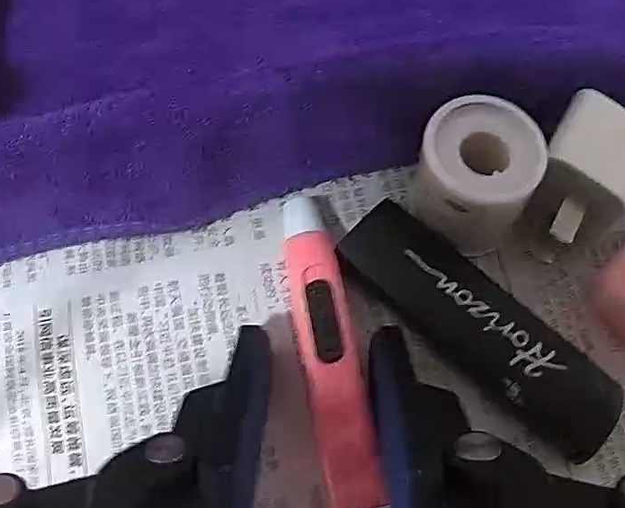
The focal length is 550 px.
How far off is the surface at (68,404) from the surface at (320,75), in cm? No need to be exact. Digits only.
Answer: 10
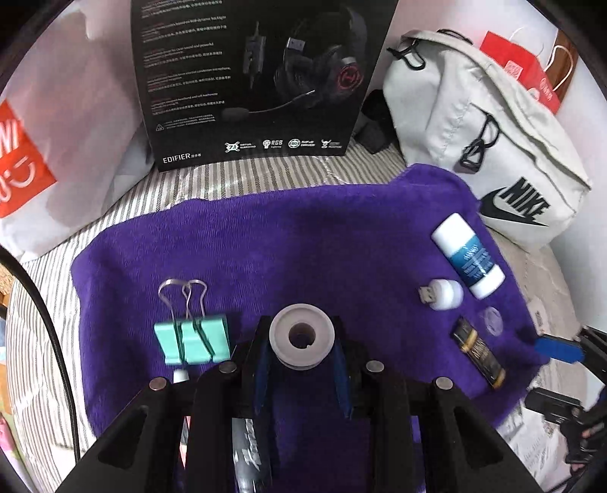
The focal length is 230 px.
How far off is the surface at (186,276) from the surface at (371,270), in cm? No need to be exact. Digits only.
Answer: 13
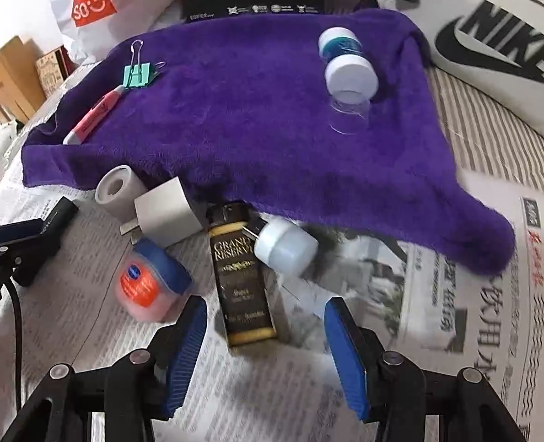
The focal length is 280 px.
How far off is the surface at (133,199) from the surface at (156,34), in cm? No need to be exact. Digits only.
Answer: 26
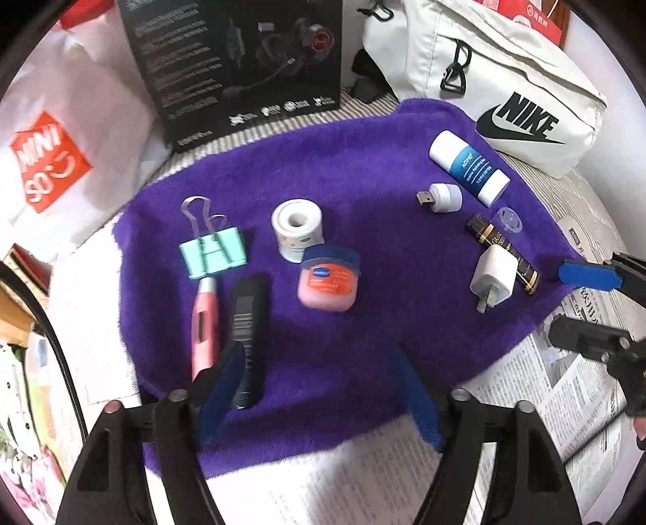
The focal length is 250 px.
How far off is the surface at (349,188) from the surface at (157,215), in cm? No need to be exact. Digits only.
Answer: 16
